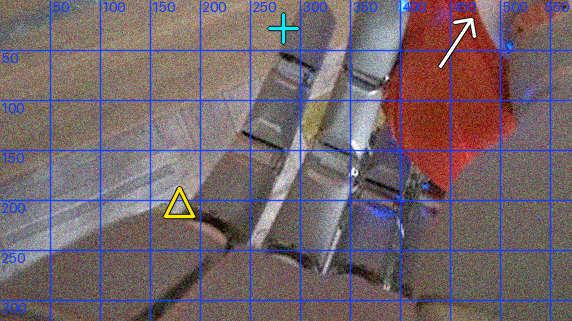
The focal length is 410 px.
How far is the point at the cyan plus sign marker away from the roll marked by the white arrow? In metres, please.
about 0.386 m
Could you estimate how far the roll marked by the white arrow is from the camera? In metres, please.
about 0.096 m
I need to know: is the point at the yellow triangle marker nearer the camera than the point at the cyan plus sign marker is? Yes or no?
no
